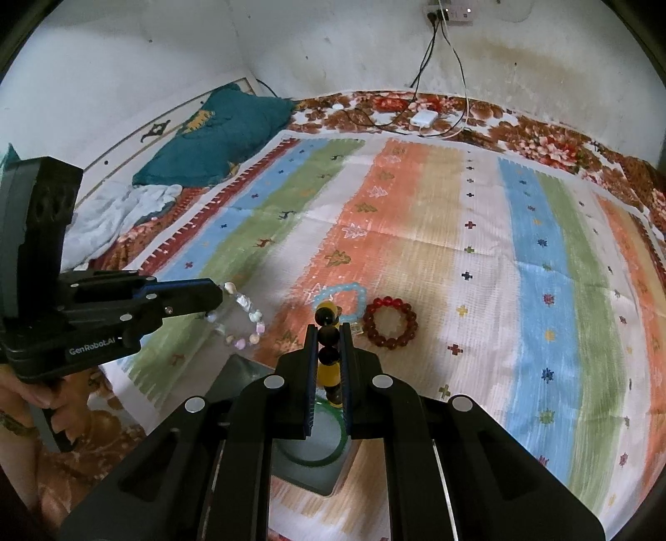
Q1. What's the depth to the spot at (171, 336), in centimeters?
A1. It's roughly 32.5 centimeters from the lens.

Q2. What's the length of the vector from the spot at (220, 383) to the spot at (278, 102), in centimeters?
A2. It comes to 103.6 centimeters.

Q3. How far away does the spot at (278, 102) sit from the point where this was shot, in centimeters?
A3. Somewhere near 86.1 centimeters.

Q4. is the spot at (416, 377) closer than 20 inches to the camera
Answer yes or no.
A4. Yes

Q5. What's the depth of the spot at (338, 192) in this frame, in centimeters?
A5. Approximately 51.1 centimeters.

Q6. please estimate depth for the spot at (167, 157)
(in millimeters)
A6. It's about 661 millimeters away.

